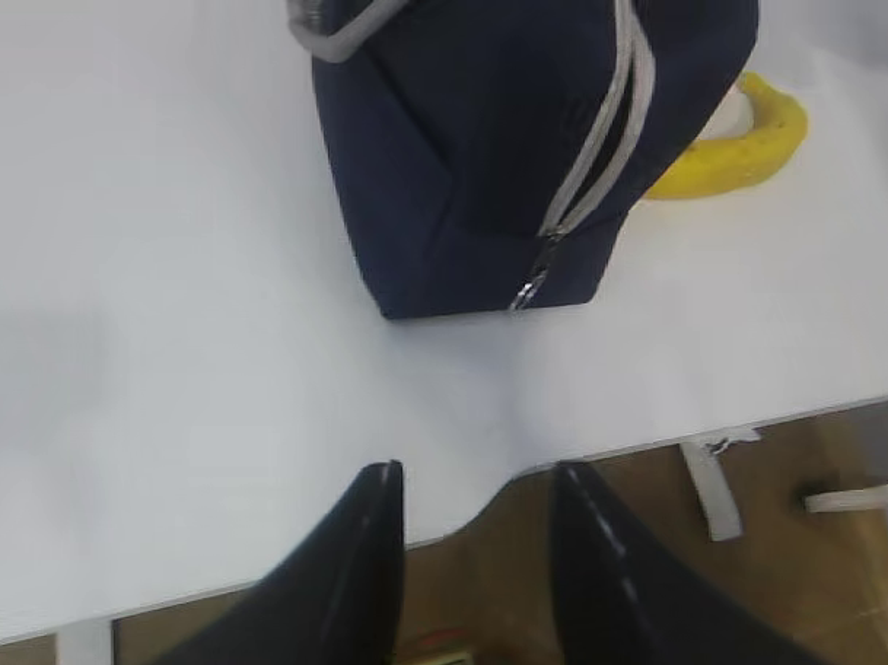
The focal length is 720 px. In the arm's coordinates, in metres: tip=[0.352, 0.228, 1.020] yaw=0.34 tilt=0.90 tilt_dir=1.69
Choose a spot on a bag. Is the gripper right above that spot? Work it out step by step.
Bag: at (511, 130)
Where the gripper would land: (327, 659)
Gap right in the picture ≈ 0.039 m
Gap up in the picture ≈ 0.185 m
Picture right, in the arm's axes = (cos(yaw), sin(yaw)) = (cos(0.34), sin(0.34)) = (0.943, 0.333)
Picture up, in the arm's axes = (-sin(yaw), cos(yaw)) = (-0.333, 0.943)
Move = gap right · picture right + gap up · picture up = 0.039 · (0.943, 0.333) + 0.185 · (-0.333, 0.943) = (-0.025, 0.187) m
Target = tip + move = (0.352, 0.228) + (-0.025, 0.187) = (0.327, 0.415) m
Length of the move = √((-0.025)² + 0.187²) = 0.189 m
Lined up (within 0.02 m)? 0.189 ≥ 0.02, so no
